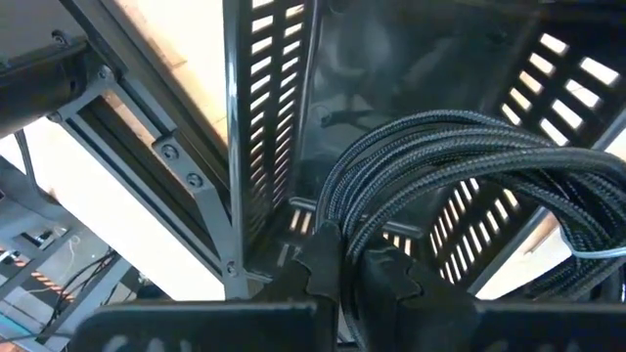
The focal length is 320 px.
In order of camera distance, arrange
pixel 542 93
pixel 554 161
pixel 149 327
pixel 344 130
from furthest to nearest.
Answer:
pixel 344 130, pixel 542 93, pixel 554 161, pixel 149 327

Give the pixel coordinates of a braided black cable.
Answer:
(441, 167)

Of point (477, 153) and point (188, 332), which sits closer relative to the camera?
point (188, 332)

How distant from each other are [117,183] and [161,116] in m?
0.11

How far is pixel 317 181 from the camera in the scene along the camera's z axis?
0.20 meters

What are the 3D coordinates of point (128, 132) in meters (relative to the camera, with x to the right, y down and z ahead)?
(-0.127, -0.032, 0.213)

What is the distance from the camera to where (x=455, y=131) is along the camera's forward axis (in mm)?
99

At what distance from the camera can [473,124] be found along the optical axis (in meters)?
0.10

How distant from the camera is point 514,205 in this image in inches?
5.20

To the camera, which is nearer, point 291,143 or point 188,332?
point 188,332

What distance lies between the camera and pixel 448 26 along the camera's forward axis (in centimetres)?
13.4

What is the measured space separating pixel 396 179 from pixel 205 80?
5.16 inches

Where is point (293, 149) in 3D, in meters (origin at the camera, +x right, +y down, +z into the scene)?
(-0.013, -0.018, 0.189)

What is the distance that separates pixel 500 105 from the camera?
149 millimetres

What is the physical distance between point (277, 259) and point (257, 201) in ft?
0.13

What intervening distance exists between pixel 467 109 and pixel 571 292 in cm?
9.2

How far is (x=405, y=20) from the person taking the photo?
5.37 inches

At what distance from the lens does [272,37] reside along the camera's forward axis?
125 millimetres
